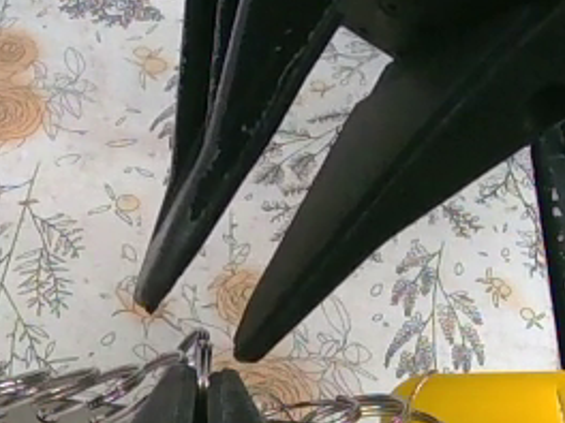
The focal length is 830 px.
Q1. What is the depth value of point [315, 152]?
A1. 36.1cm

Q2. Tell me how far into the scene point [37, 242] sits, measured from the camera.
A2. 30.2cm

Q3. Guess how far point [463, 201] is from the lens.
A3. 35.5cm

Q4. How far does the camera sit from point [289, 276]?
A4. 16.2cm

Q5. Give the depth of point [448, 26] relative to the camera.
A5. 15.1cm

Q6. Does point [7, 321] lie beyond 10cm of the camera? True or false?
A6. True

Q7. Quick one: depth of point [88, 317]?
A7. 28.3cm

Q8. Work out how far point [448, 26] is from point [463, 201].
A8. 21.1cm

